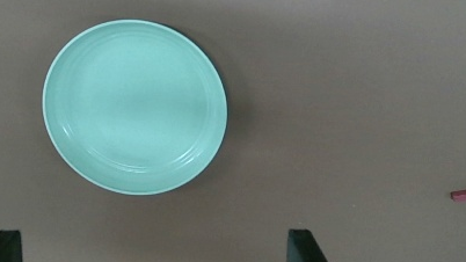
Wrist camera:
Can you confirm the green plate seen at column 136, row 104 lies to the right of the end effector?
Answer: No
